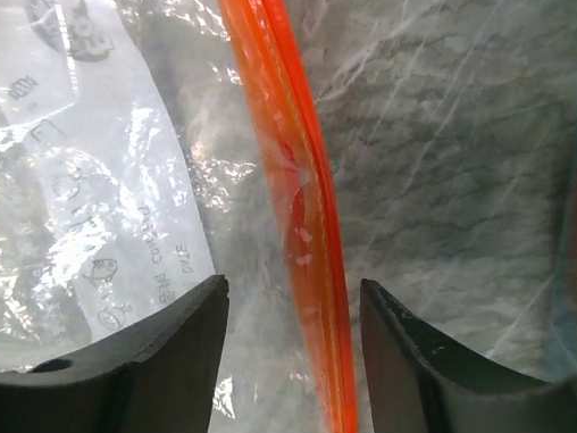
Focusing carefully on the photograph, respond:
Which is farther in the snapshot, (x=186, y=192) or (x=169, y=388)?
(x=186, y=192)

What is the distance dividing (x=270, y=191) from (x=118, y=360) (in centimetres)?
8.8

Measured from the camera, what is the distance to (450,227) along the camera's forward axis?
0.526 feet

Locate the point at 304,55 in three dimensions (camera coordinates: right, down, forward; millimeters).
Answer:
(5, -49, 136)

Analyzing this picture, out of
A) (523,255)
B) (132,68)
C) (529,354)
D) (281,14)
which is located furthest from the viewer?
(529,354)

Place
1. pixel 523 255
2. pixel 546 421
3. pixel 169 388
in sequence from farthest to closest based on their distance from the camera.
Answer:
pixel 523 255 → pixel 169 388 → pixel 546 421

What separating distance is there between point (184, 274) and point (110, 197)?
3.9cm

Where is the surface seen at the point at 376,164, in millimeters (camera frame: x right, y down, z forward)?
(30, -18, 150)

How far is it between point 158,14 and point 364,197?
0.281 ft

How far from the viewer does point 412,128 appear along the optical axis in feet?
0.474

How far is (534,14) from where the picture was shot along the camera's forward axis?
12.8cm

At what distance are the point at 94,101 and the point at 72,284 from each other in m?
0.075

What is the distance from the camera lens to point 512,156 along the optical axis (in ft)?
0.484

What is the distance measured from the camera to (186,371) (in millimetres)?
107

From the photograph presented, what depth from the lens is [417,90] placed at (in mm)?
139

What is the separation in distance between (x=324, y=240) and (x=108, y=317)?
96 mm

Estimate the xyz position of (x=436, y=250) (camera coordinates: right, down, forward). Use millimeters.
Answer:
(56, 13, 165)

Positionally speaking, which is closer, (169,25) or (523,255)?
(169,25)

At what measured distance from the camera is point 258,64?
12.6cm

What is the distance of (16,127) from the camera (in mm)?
149

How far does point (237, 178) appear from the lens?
15.4 cm

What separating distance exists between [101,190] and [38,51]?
0.151ft

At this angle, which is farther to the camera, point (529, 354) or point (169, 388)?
point (529, 354)
